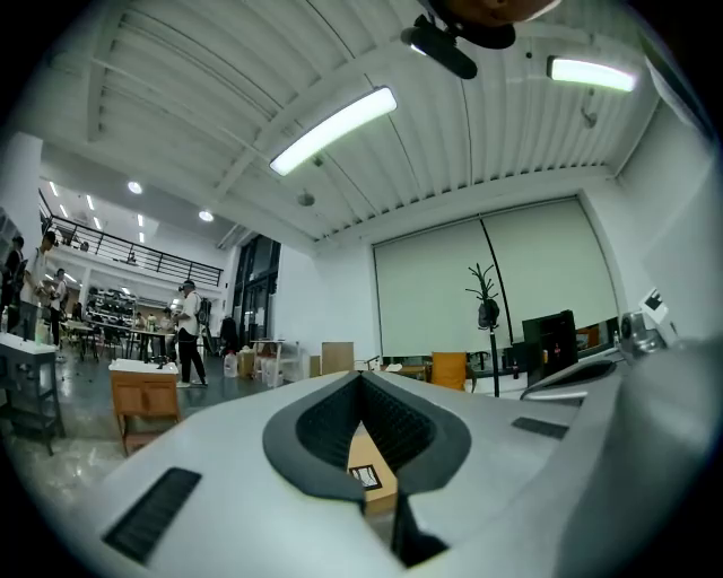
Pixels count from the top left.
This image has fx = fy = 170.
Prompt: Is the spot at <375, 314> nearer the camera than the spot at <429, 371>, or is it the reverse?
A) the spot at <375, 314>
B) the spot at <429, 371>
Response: B)

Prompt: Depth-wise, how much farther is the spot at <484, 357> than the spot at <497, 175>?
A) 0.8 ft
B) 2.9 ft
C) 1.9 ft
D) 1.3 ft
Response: C)

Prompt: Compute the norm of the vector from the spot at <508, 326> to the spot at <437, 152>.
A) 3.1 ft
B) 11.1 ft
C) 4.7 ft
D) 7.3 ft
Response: D)

